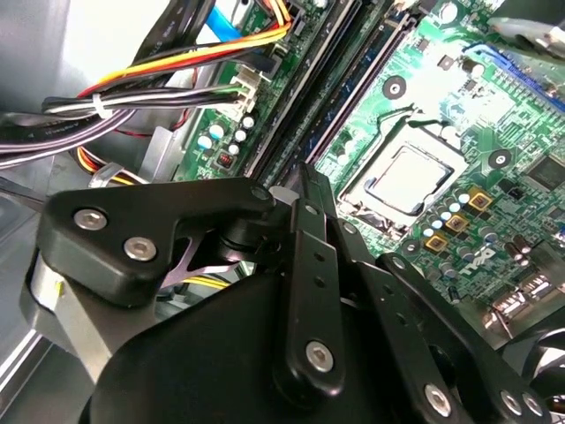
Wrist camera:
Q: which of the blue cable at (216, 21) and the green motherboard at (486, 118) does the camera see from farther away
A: The green motherboard
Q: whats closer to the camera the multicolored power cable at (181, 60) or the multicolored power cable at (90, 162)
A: The multicolored power cable at (181, 60)
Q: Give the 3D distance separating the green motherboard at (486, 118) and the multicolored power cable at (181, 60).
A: Around 0.156 m
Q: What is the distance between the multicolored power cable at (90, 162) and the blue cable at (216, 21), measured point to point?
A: Around 0.106 m
